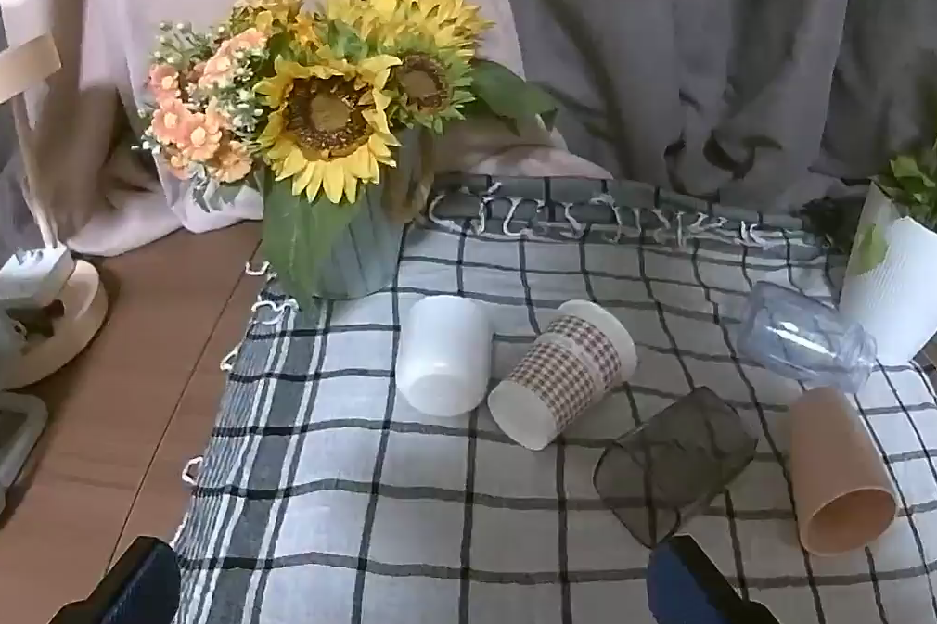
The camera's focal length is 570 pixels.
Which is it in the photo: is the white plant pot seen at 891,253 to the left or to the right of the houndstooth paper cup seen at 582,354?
right
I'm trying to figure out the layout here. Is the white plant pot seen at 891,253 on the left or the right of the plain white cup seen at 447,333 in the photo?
right
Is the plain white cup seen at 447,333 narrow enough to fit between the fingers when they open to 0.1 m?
Yes.
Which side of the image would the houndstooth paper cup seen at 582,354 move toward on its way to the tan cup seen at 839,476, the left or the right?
right
